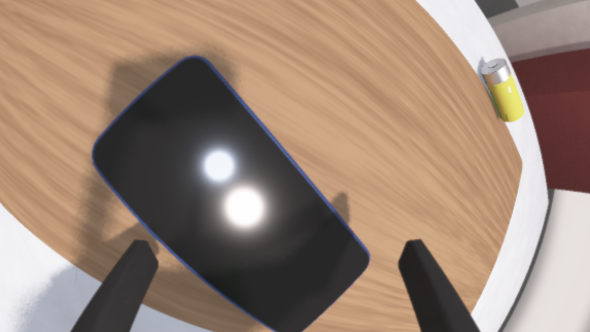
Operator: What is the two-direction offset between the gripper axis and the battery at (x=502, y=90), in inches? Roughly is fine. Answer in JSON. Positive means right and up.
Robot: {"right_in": 8, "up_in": 3}
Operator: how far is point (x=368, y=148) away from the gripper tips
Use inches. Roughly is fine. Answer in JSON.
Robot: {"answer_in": 3}
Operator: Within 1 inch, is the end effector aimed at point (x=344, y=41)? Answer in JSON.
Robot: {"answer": false}
